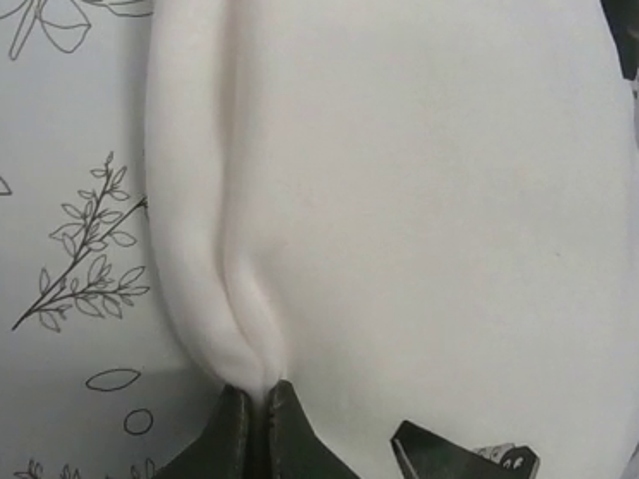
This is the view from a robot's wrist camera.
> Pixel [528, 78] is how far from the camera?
about 7.0 inches
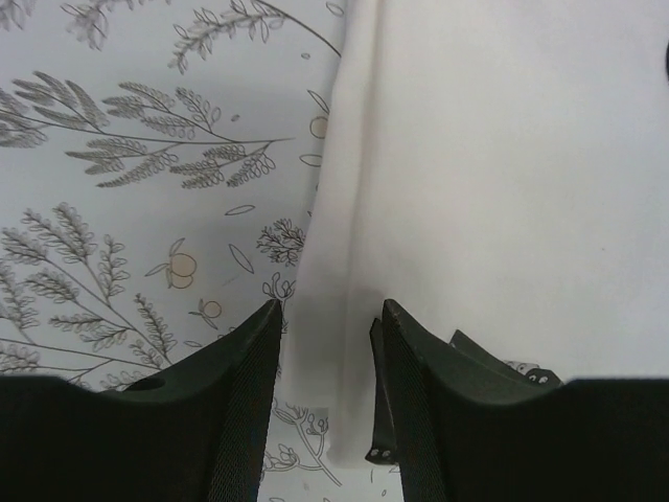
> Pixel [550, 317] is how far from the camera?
about 7.3 inches
